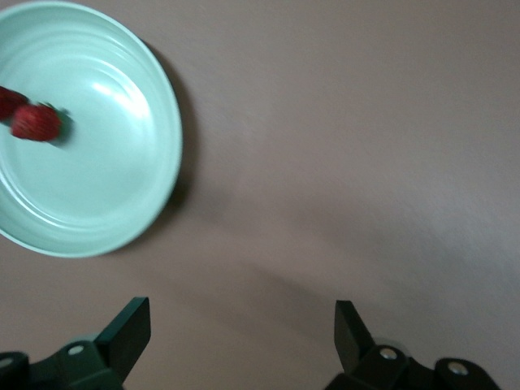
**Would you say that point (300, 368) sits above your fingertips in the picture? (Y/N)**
N.

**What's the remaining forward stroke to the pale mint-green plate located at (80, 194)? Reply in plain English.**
Depth-wise, along the approach, the pale mint-green plate located at (80, 194) lies in front of the fingers by 4.4 in.

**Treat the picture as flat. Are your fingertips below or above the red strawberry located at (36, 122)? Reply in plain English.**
In the picture, the fingertips are below the red strawberry located at (36, 122).

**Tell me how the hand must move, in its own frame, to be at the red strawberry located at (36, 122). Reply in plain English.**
The TCP reaches the red strawberry located at (36, 122) after a tool-frame translation of 6.6 in to the left, 4.5 in up and 3.6 in forward.

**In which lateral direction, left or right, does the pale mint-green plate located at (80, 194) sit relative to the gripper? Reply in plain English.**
Aligning the TCP with the pale mint-green plate located at (80, 194) requires a shift to the left.

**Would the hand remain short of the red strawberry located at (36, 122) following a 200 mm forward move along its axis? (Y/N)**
N

